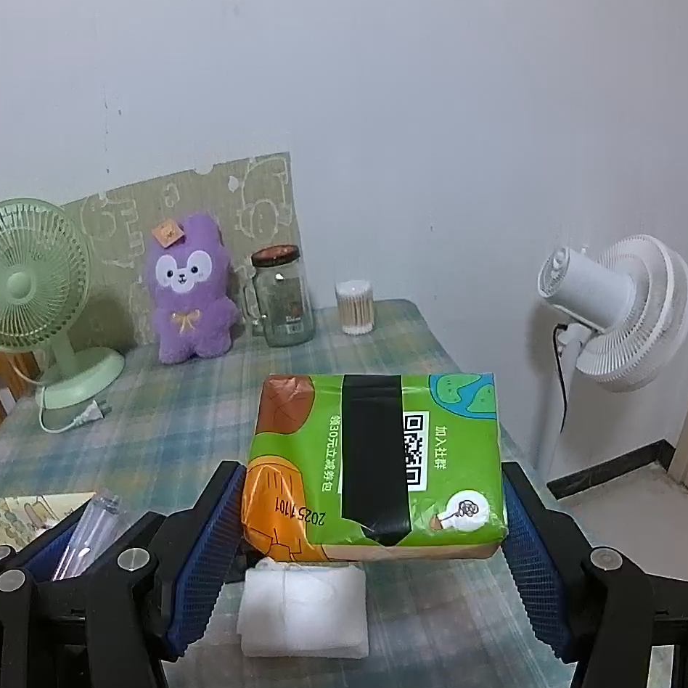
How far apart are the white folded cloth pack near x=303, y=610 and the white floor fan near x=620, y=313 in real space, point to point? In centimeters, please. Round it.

67 cm.

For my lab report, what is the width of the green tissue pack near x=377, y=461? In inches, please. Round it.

3 in.

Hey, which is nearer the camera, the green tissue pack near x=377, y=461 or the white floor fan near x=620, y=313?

The green tissue pack.

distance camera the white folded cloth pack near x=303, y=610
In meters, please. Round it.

0.27 m.

